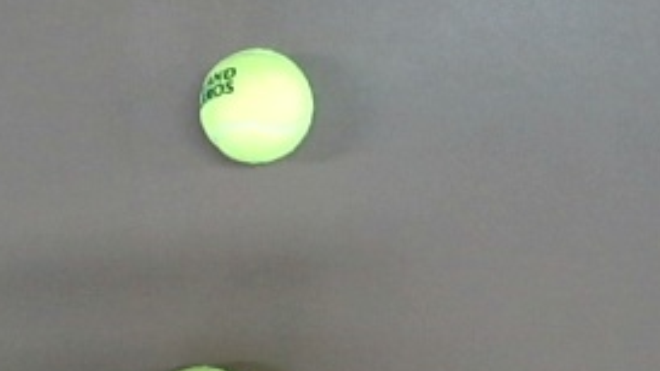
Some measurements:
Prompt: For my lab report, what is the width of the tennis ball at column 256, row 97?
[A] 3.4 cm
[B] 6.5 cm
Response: [B]

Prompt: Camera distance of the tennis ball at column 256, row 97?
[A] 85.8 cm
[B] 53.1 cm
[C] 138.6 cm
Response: [B]

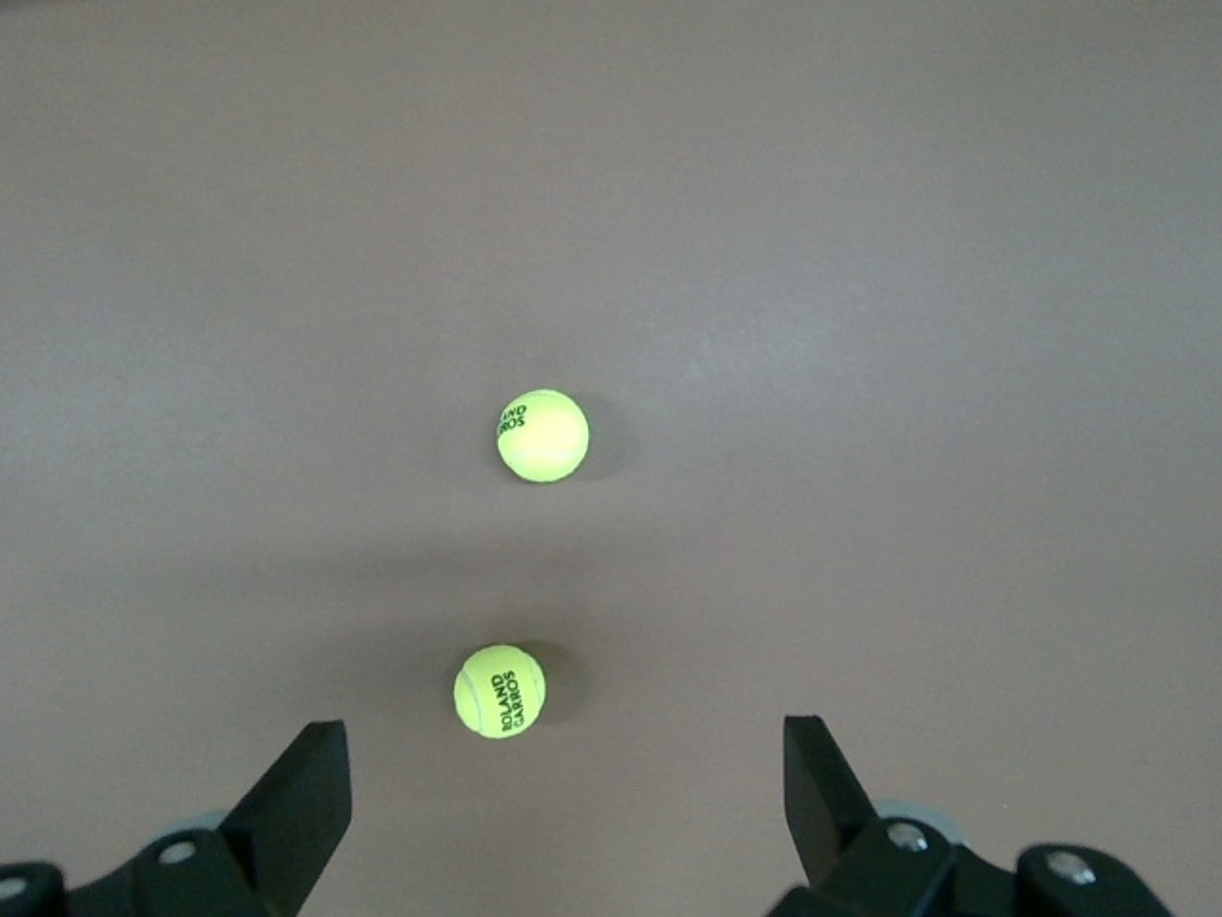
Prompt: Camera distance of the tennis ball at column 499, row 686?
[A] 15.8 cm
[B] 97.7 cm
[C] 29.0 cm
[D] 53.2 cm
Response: [D]

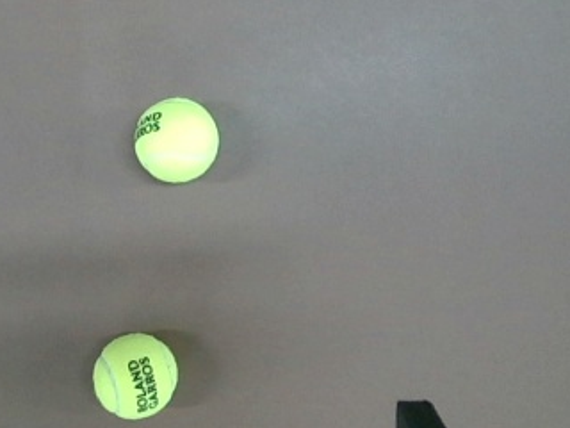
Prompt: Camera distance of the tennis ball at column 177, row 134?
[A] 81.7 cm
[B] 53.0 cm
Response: [B]

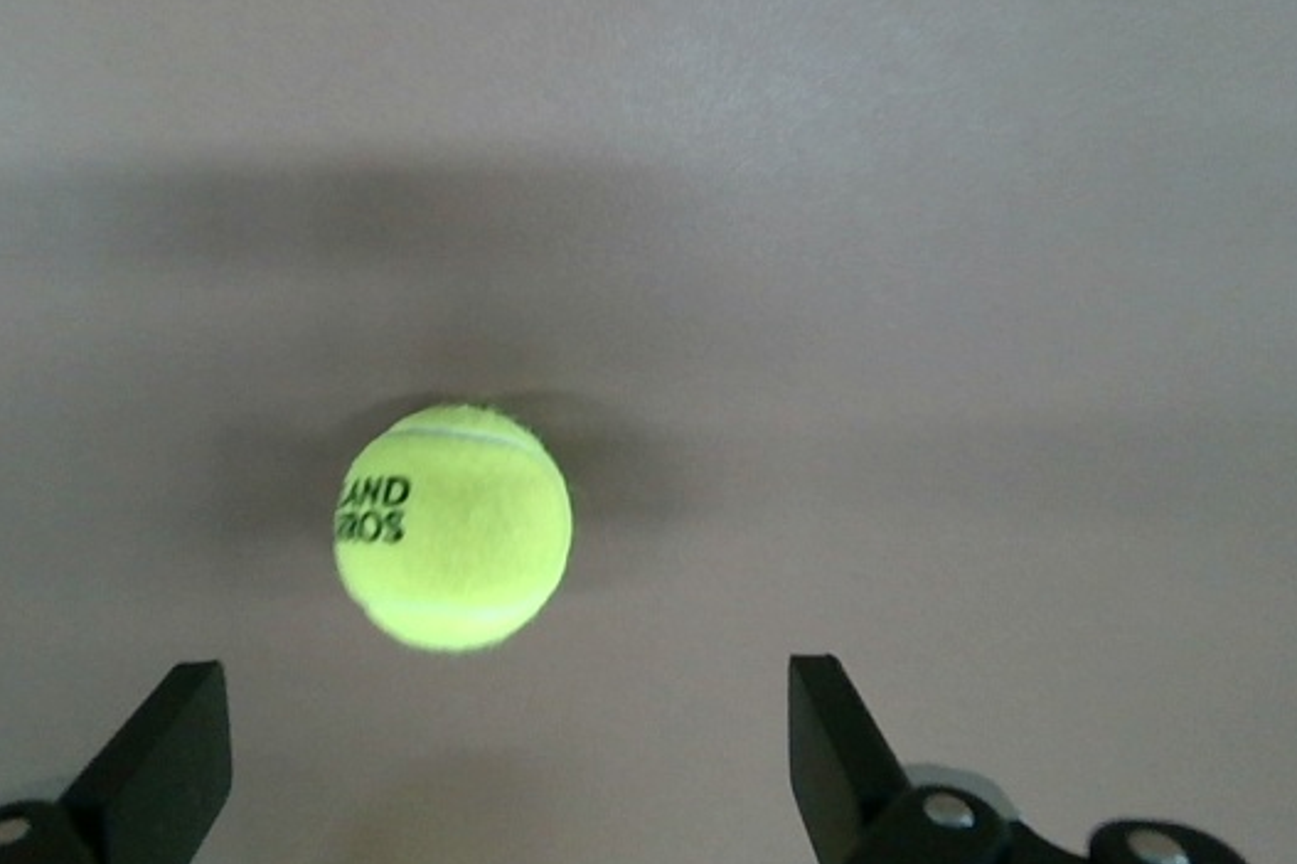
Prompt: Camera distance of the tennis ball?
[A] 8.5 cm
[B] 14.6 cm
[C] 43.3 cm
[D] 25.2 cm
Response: [D]

